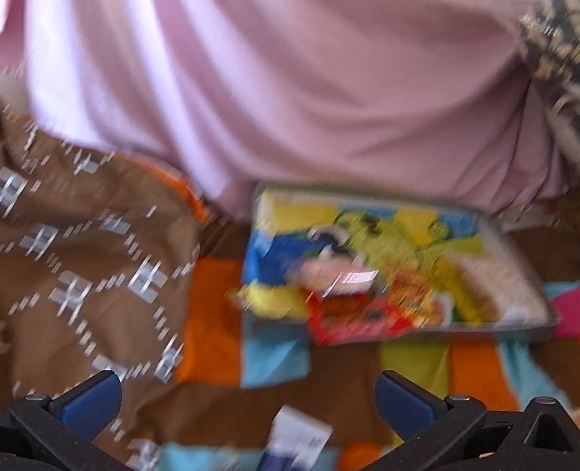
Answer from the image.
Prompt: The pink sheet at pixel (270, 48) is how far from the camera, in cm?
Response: 47.8 centimeters

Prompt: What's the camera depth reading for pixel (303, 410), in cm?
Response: 30.2 centimeters

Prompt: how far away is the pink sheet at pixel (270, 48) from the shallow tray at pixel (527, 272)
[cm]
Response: 43.5 centimeters

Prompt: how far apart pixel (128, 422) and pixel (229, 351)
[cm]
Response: 11.9 centimeters

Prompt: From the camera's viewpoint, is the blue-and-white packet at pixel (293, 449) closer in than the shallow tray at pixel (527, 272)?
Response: yes

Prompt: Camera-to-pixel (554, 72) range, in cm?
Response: 39.6 centimeters

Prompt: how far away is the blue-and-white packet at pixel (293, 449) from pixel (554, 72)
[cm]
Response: 52.5 centimeters

